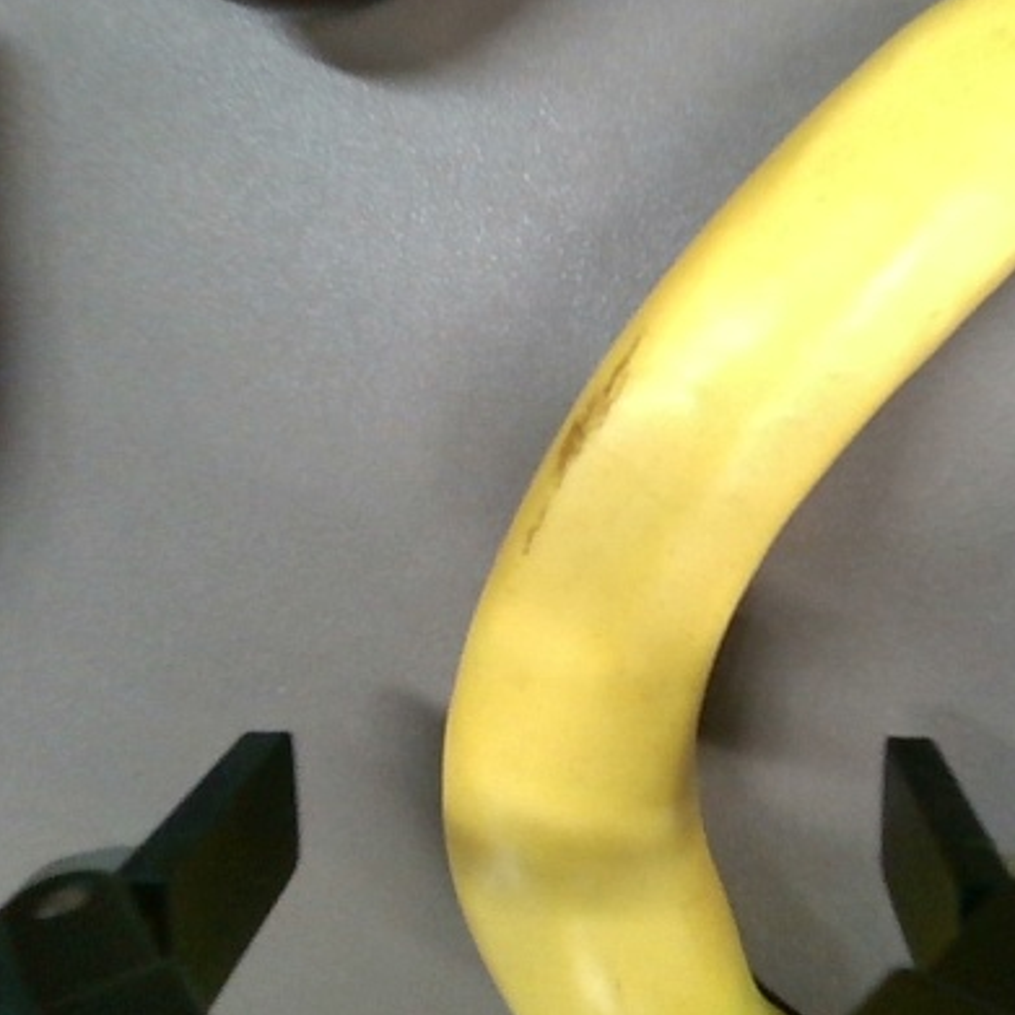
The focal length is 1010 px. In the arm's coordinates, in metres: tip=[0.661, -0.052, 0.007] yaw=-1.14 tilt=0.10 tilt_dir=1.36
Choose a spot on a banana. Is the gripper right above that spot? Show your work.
Banana: pixel (930, 175)
Spot straight below the gripper: (589, 793)
Gap right in the picture ≈ 0.051 m
Gap up in the picture ≈ 0.093 m
Picture right, in the arm's axes = (cos(yaw), sin(yaw)) = (cos(-1.14), sin(-1.14)) = (0.418, -0.909)
Picture up, in the arm's axes = (-sin(yaw), cos(yaw)) = (0.909, 0.418)
Move = gap right × picture right + gap up × picture up = 0.051 × (0.418, -0.909) + 0.093 × (0.909, 0.418) = (0.106, -0.007) m
New position = tip + move = (0.661, -0.052) + (0.106, -0.007) = (0.767, -0.059) m
Length of the move = √(0.106² + (-0.007)²) = 0.106 m
Lined up (within 0.02 m)? 0.106 ≥ 0.02, so no
